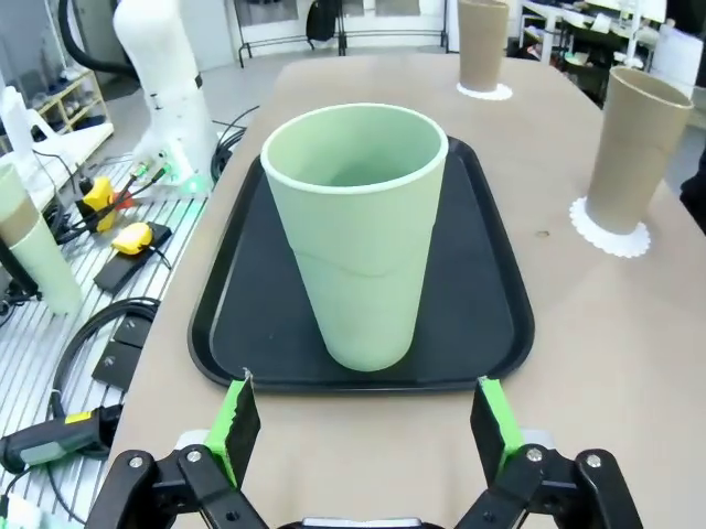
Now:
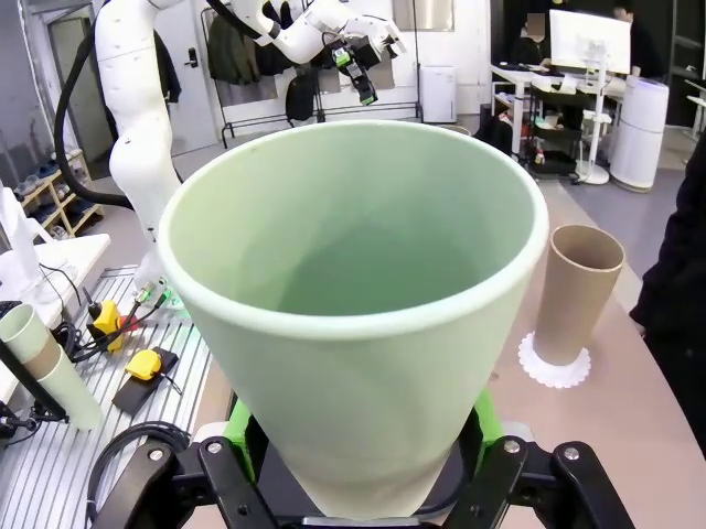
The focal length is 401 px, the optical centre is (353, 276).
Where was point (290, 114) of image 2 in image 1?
[310, 35]
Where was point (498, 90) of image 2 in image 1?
[527, 24]
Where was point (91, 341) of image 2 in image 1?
[79, 220]
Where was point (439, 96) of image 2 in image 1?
hidden
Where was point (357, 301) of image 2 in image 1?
out of view
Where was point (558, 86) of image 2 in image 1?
[590, 24]
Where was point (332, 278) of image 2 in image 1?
out of view
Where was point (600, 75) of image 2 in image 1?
[634, 20]
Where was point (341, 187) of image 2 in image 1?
out of view
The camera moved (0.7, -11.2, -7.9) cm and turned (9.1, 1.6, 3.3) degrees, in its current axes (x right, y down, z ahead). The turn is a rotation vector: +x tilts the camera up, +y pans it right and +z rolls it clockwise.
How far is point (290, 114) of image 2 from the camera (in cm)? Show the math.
Match in image 1: (310, 35)
Lens distortion: too large to triangulate
Depth ≈ 360.5 cm
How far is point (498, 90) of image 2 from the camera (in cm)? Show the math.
Match in image 1: (527, 24)
Lens distortion: too large to triangulate
Depth ≈ 303.0 cm
